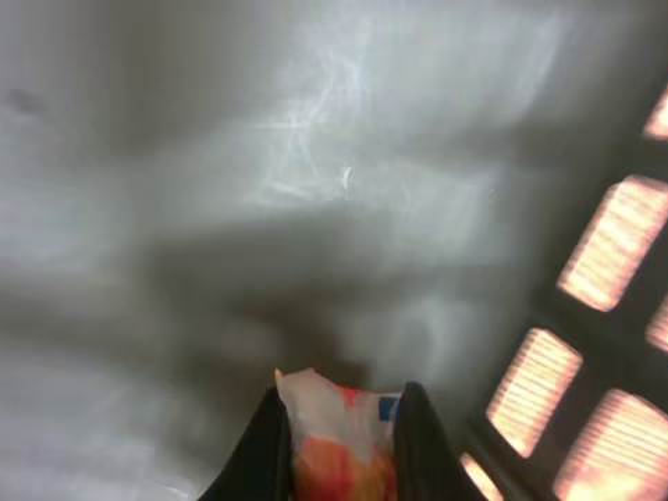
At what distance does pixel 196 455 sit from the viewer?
122 mm

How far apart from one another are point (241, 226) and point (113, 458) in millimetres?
72

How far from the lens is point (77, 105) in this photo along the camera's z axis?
89 mm

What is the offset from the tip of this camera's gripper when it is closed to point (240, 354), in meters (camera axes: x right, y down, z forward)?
(-0.023, -0.008, 0.019)

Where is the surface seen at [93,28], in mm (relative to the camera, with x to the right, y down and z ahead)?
(-46, -42, 85)

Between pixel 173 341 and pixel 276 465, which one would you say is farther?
pixel 173 341

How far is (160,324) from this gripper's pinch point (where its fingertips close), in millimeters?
46

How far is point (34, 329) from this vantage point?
4.04 inches

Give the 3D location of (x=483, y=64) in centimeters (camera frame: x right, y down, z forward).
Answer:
(3.3, -4.1, 10.0)

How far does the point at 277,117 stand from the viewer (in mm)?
97

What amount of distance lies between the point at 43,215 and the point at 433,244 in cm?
8.8

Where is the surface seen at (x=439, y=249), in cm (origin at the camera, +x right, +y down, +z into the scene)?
(2.6, 0.0, 11.3)

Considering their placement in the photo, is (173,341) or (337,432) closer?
(337,432)

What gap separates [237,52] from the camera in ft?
0.299

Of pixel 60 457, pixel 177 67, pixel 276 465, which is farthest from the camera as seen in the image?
pixel 60 457

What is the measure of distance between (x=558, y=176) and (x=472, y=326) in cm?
4.4

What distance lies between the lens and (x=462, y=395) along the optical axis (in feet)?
0.412

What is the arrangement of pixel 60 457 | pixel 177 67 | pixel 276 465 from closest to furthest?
pixel 276 465, pixel 177 67, pixel 60 457

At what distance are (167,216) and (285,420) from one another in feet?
0.170

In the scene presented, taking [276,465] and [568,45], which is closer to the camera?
[276,465]

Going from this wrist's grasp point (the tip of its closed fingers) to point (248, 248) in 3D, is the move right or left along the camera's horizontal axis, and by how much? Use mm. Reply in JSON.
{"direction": "left", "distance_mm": 19}

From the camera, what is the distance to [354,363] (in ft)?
0.395

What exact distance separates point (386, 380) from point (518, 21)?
3.66 inches

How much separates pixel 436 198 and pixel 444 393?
0.182 feet

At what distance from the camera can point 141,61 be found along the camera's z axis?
8.9 centimetres

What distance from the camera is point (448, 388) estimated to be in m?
0.125

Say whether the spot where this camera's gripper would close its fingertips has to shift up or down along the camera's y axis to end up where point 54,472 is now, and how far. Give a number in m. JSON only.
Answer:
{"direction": "down", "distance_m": 0.023}
